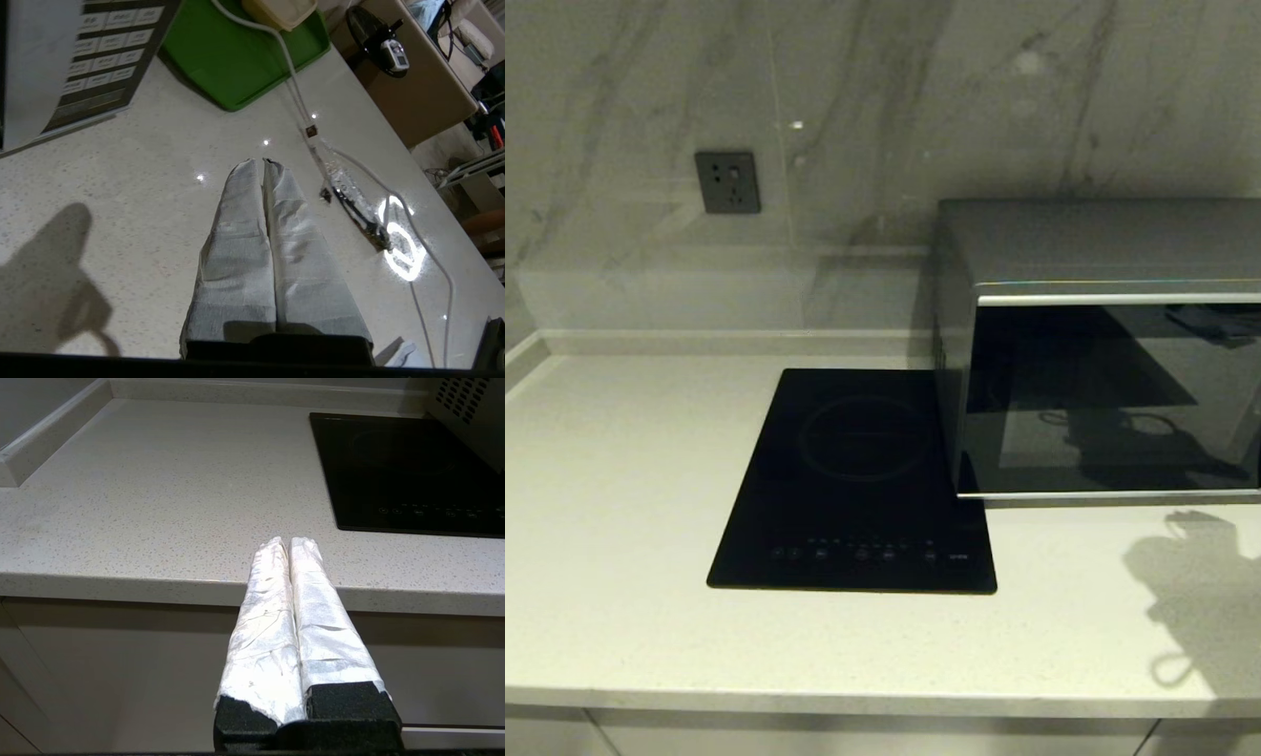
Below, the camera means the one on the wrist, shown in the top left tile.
Query: Which one is closer up, the microwave seen at 47,68 or the surface at 21,341?
Result: The microwave seen at 47,68.
Query: hey which is further back, the surface at 17,195 or the surface at 147,215
Result: The surface at 147,215.
Query: Which has the lower depth value, the surface at 53,38 or the surface at 101,166?
Result: The surface at 53,38.
Query: please estimate depth for the surface at 319,39
Answer in centimeters.
Result: 64.3cm.
Query: Let me know the depth of the surface at 149,307. Answer in centimeters.
Result: 29.6cm.
